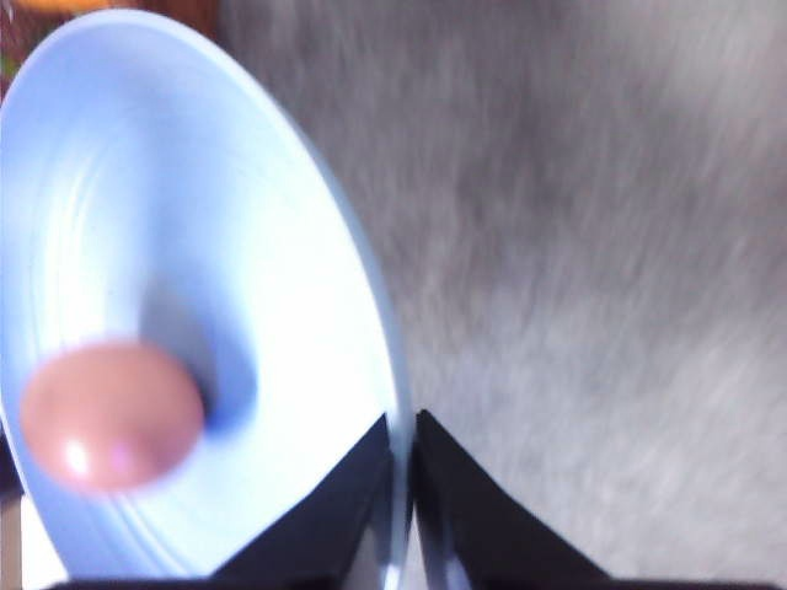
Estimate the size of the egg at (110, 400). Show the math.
Real size ≈ 4.7 cm
Edges: (101, 341), (124, 493)
Apparent size = sqrt((124 - 101)^2 + (493 - 341)^2) = 154 px
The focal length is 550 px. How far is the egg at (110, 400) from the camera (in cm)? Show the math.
Depth = focal length * real size / apparent size = 550 * 4.7 / 154 = 16.8 cm
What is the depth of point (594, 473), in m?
0.18
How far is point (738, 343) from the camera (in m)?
0.15
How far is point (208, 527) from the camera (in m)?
0.18
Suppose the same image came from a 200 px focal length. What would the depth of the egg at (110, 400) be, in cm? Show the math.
Depth = focal length * real size / apparent size = 200 * 4.7 / 154 = 6.1 cm
